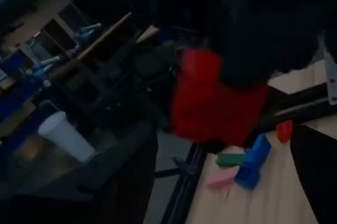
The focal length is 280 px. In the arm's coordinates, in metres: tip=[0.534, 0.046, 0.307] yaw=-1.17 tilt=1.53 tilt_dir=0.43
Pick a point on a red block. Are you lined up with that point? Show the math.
Red block: pixel (208, 100)
Where the gripper would land if lowered vertically: (231, 138)
Offset right in the picture ≈ 0.001 m
Offset up in the picture ≈ 0.002 m
Picture right, in the arm's axes = (cos(yaw), sin(yaw)) = (cos(-1.17), sin(-1.17)) = (0.390, -0.921)
Picture up, in the arm's axes = (-sin(yaw), cos(yaw)) = (0.921, 0.390)
Move = offset right × picture right + offset up × picture up = 0.001 × (0.390, -0.921) + 0.002 × (0.921, 0.390) = (0.002, 0.000) m
Goal = tip + move = (0.534, 0.046) + (0.002, 0.000) = (0.536, 0.046) m
Distance to move = √(0.002² + 0.000²) = 0.002 m
Lined up (within 0.02 m)? 0.002 < 0.02, so yes
